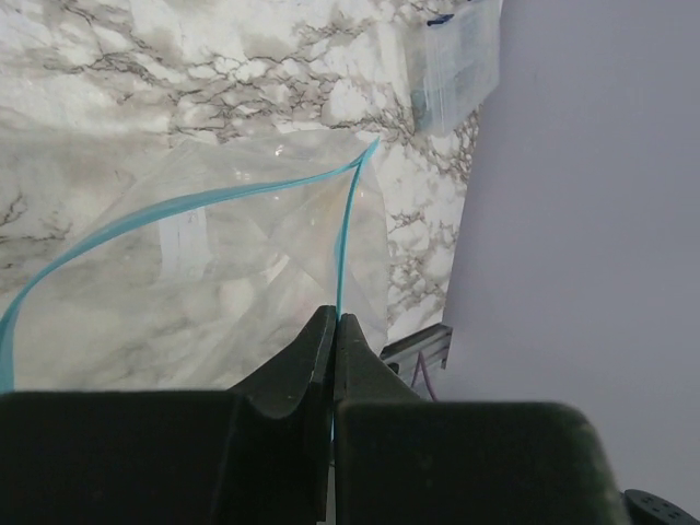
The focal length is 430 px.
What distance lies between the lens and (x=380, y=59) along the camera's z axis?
496 millimetres

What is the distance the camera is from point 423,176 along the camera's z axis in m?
0.649

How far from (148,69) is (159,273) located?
0.149 meters

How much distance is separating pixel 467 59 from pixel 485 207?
0.993ft

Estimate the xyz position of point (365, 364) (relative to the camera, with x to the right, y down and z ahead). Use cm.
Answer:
(0.3, 2.1, 9.3)

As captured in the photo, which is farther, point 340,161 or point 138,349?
point 340,161

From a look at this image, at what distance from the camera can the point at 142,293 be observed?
1.086 ft

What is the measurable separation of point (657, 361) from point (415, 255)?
0.421 meters

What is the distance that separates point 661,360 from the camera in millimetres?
672

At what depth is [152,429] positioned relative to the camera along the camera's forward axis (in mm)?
32

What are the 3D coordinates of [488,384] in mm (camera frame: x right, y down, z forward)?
(269, 231, 847)

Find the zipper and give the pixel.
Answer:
(346,234)

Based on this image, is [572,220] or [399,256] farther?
[572,220]

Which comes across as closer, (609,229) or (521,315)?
(609,229)

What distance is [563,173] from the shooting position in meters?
0.728

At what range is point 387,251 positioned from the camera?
0.614m

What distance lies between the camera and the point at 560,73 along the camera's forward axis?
2.347ft

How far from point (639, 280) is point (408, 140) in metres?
0.439
